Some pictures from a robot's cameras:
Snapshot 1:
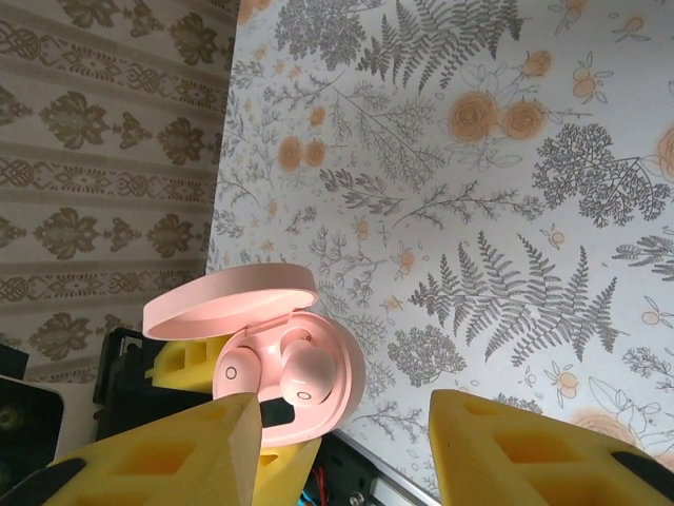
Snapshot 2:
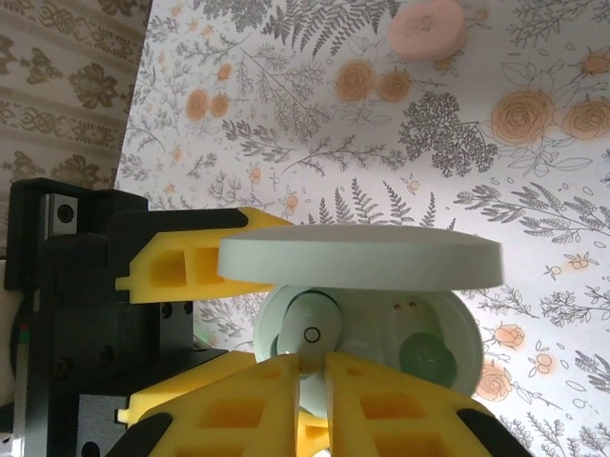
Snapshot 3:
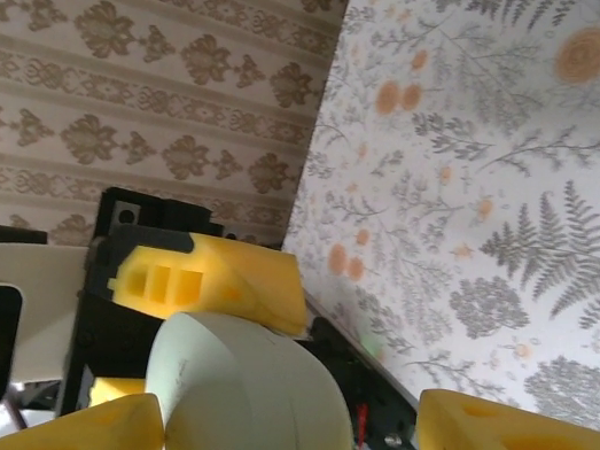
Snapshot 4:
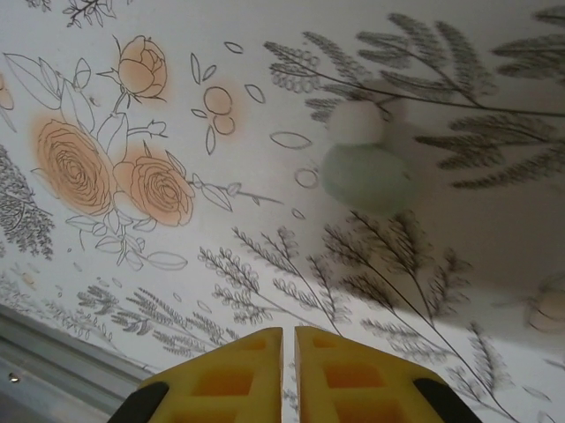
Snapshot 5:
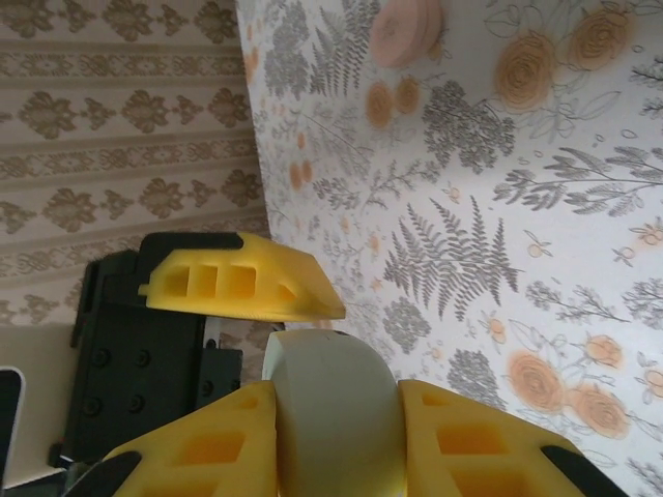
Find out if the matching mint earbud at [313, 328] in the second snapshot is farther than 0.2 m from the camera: nope
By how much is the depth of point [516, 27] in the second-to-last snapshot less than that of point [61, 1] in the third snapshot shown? 0.475 m
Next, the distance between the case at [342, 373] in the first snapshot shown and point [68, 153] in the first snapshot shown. 0.530 m
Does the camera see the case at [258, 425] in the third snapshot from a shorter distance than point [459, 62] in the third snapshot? yep
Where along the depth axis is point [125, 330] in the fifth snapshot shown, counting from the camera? 0.147 m
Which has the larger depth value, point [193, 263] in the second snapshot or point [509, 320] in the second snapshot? point [509, 320] in the second snapshot
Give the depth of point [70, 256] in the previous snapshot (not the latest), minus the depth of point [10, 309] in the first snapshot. -0.335 m
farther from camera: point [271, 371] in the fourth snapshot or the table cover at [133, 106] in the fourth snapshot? the table cover at [133, 106] in the fourth snapshot
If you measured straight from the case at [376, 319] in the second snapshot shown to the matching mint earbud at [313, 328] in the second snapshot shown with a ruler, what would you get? 0.016 m
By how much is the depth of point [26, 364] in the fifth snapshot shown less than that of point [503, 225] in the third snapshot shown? 0.246 m
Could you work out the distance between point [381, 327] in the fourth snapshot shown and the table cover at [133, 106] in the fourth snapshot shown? 0.103 m
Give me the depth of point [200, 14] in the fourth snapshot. 0.085 m
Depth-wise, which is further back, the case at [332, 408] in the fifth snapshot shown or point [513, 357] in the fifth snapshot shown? point [513, 357] in the fifth snapshot shown
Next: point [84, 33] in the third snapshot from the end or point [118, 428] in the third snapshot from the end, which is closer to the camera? point [118, 428] in the third snapshot from the end
